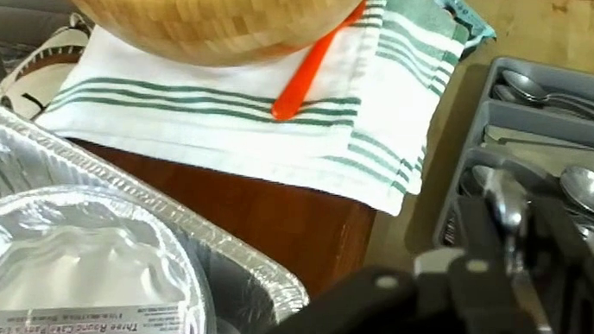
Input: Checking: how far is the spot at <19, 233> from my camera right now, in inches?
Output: approximately 18.1 in
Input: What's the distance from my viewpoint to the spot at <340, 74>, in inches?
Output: approximately 21.0 in
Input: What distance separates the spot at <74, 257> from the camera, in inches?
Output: approximately 17.8 in
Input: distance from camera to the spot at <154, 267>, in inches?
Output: approximately 16.9 in
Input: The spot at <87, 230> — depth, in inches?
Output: approximately 17.7 in
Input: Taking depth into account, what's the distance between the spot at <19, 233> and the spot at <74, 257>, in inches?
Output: approximately 1.6 in
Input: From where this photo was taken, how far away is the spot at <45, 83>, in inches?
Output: approximately 36.5 in
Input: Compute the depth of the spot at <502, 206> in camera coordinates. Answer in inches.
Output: approximately 6.0 in
